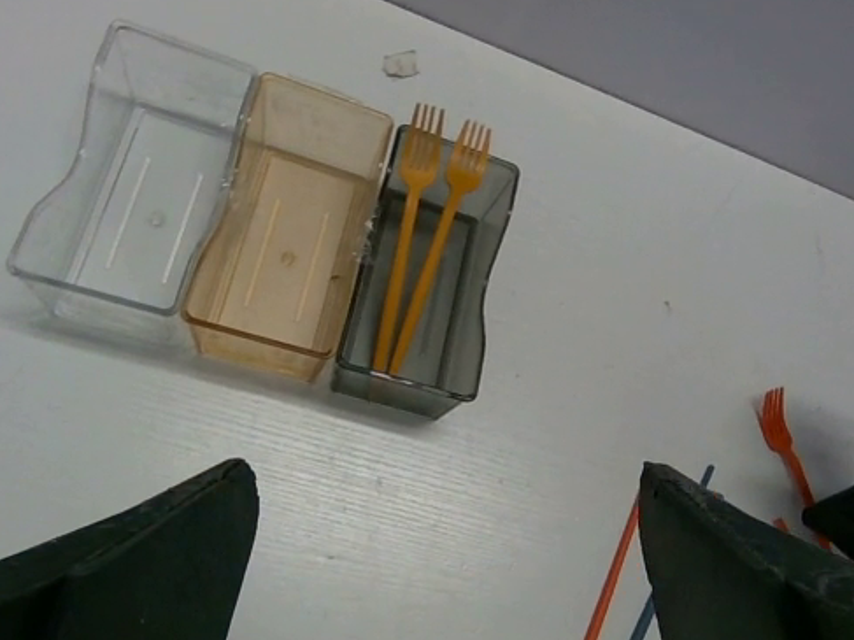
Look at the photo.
What depth would a depth sensor at the camera report for the orange fork at pixel (772, 416), in mm? No need to be exact. Answer: 523 millimetres
Which side of the fingers is the orange fork at pixel (772, 416) on, and how far over, in mm? No need to be exact. Answer: right by 235 millimetres
